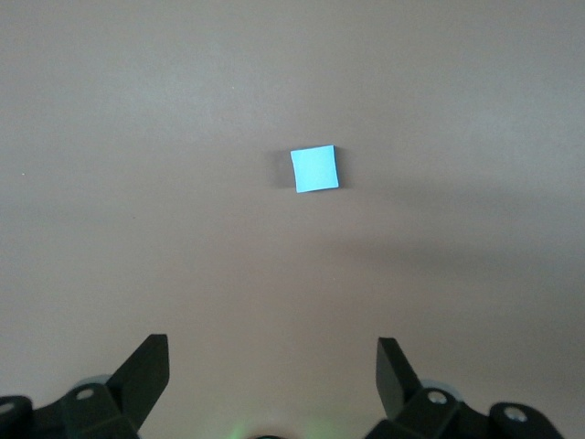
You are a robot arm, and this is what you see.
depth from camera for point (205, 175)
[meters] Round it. approx. 0.57 meters
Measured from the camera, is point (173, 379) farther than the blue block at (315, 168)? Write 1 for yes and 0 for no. 1
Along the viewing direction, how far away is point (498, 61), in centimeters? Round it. approx. 51 centimeters
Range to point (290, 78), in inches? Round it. approx. 21 inches
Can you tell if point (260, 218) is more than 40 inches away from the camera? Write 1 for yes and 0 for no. 0
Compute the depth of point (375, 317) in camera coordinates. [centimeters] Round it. approx. 61 centimeters
